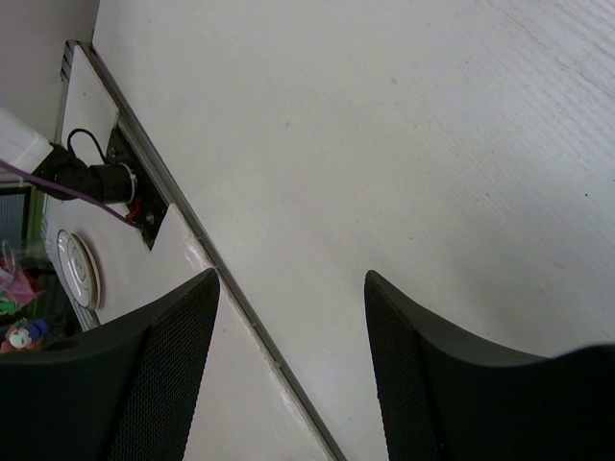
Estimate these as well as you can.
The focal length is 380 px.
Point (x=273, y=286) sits 43.7 centimeters from the camera.
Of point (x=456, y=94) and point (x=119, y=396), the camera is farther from point (x=456, y=94).
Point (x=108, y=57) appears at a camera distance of 61.5 centimeters.
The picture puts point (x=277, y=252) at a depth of 42.3 centimeters.
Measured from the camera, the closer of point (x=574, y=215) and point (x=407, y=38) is point (x=574, y=215).
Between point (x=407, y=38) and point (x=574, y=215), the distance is 17.3 centimeters.
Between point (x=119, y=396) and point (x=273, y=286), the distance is 36.7 centimeters.
